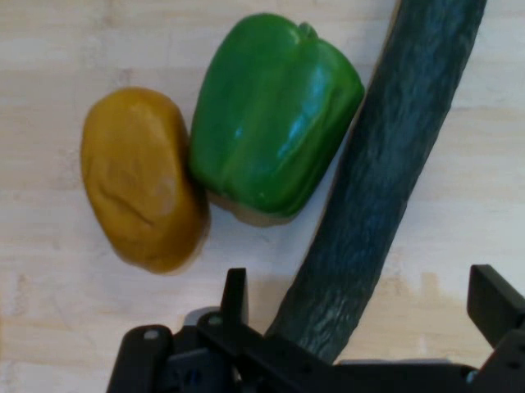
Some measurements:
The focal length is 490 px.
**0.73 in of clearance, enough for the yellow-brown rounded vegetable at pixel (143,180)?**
no

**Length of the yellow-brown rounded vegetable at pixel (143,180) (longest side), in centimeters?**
about 8.6 cm

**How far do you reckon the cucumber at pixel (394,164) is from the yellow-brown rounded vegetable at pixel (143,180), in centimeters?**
about 11.0 cm

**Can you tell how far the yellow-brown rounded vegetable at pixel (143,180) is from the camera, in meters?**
about 0.209 m

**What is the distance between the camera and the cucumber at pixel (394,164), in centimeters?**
about 22.1 cm

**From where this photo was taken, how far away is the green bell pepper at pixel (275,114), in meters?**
about 0.201 m

